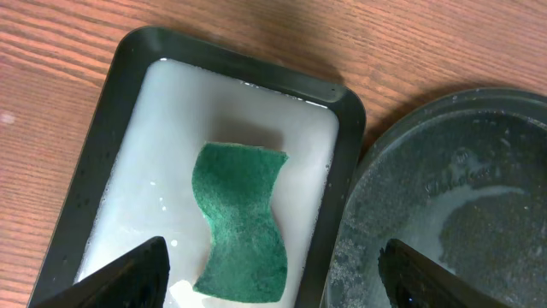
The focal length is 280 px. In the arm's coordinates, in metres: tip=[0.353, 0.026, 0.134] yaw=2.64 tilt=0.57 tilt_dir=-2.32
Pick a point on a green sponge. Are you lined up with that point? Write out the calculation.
Green sponge: at (236, 169)
Going straight down, the gripper lands at: (250, 214)
Gap right in the image ≈ -0.012 m
Gap up in the image ≈ 0.032 m
Image right, in the arm's axes = (cos(yaw), sin(yaw)) = (cos(2.64), sin(2.64)) = (-0.877, 0.481)
Image up, in the arm's axes = (-sin(yaw), cos(yaw)) = (-0.481, -0.877)
Move = gap right × image right + gap up × image up = -0.012 × (-0.877, 0.481) + 0.032 × (-0.481, -0.877) = (-0.005, -0.034) m
Target = tip + move = (0.353, 0.026) + (-0.005, -0.034) = (0.348, -0.008) m
Distance to move = √((-0.005)² + (-0.034)²) = 0.034 m
Lined up (within 0.02 m)? 0.034 ≥ 0.02, so no
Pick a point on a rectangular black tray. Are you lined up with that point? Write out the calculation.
Rectangular black tray: at (152, 43)
Going straight down, the gripper lands at: (250, 214)
Gap right in the image ≈ -0.077 m
Gap up in the image ≈ 0.126 m
Image right, in the arm's axes = (cos(yaw), sin(yaw)) = (cos(2.64), sin(2.64)) = (-0.877, 0.481)
Image up, in the arm's axes = (-sin(yaw), cos(yaw)) = (-0.481, -0.877)
Move = gap right × image right + gap up × image up = -0.077 × (-0.877, 0.481) + 0.126 × (-0.481, -0.877) = (0.007, -0.148) m
Target = tip + move = (0.353, 0.026) + (0.007, -0.148) = (0.360, -0.122) m
Distance to move = √(0.007² + (-0.148)²) = 0.148 m
Lined up (within 0.02 m)? 0.148 ≥ 0.02, so no
